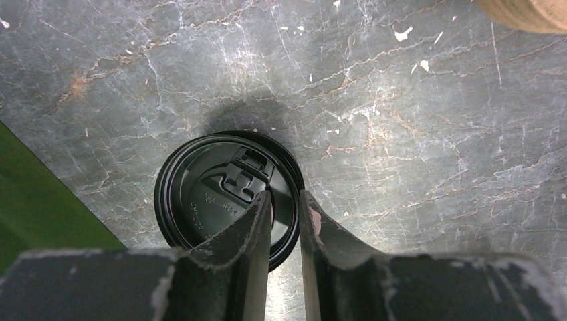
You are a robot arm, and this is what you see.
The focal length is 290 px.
Prompt: Along the viewing direction, how far away is the point at (545, 95)?
Response: The distance between the lens and the point at (545, 95) is 193 millimeters.

Prompt: Okay, the point at (324, 201) versus the point at (359, 99): which one's closer to the camera?
Response: Of the point at (324, 201) and the point at (359, 99), the lower depth value goes to the point at (359, 99).

Prompt: In the actual world, the point at (501, 57) is how far from the point at (168, 188)?
Response: A straight line from the point at (501, 57) to the point at (168, 188) would be 229 millimeters long.

Prompt: Which has more distance from the camera: the point at (501, 57) or the point at (111, 292)?
Response: Measured from the camera, the farther of the point at (111, 292) and the point at (501, 57) is the point at (501, 57).

